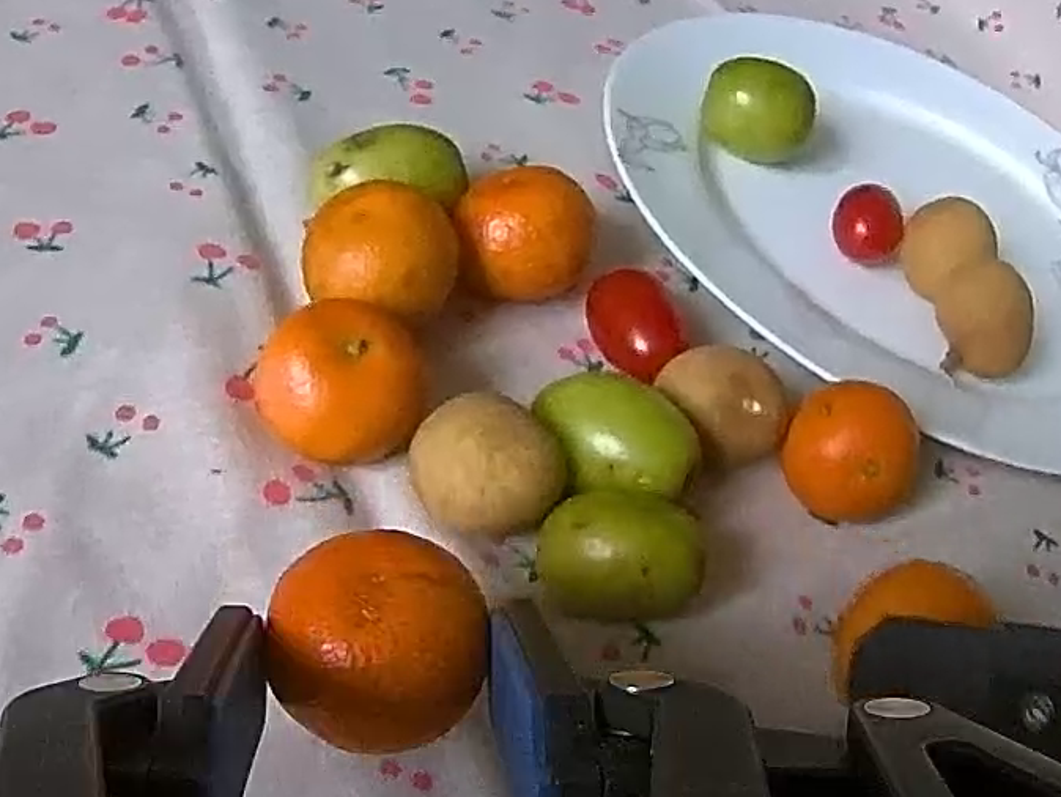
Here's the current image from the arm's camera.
### please estimate depth for the red cherry tomato at x=633, y=322
I need it in centimetres.
approx. 25.3 cm

### please estimate depth for the green fruit at x=624, y=556
I need it in centimetres.
approx. 20.0 cm

### Judging by the image, how wide do you think the green fruit at x=624, y=556 is? I need it in centimetres.
approx. 3.0 cm

### Give an estimate of the distance between the red cherry tomato at x=633, y=322 and the green fruit at x=624, y=556. I need it in centimetres.
approx. 6.8 cm

